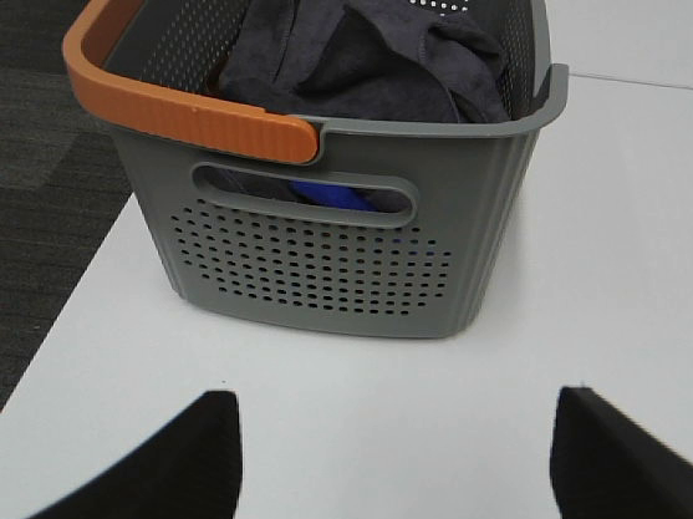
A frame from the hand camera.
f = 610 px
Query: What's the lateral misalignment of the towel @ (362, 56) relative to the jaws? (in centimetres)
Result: Left by 2.0 cm.
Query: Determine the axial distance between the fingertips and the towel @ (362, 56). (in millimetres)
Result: 400 mm.
